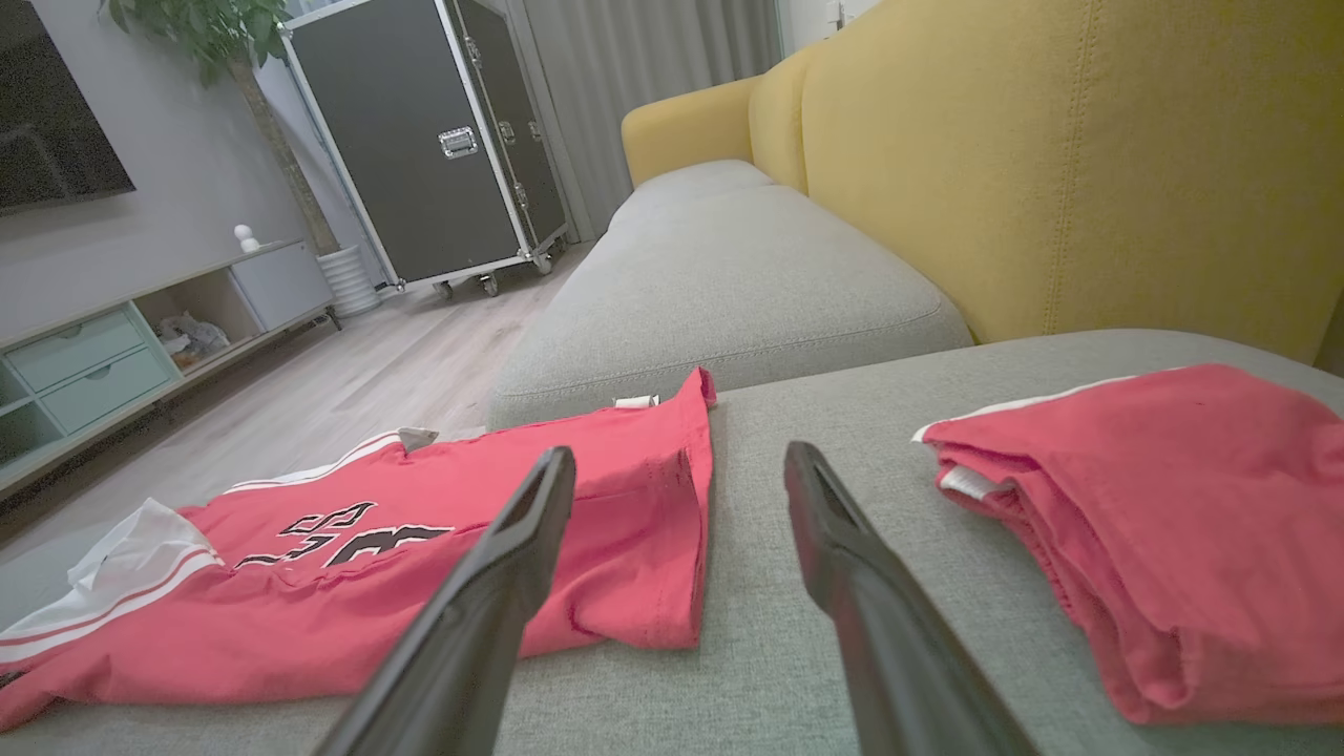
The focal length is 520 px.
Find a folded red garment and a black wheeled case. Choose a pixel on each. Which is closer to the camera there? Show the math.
Folded red garment: at (1155, 504), depth ≈ 15.4 cm
Black wheeled case: at (420, 138), depth ≈ 225.9 cm
Comparison: 15.4 < 225.9
Closer to the camera: folded red garment
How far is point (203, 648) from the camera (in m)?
0.22
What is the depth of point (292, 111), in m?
2.96
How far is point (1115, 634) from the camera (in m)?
0.14
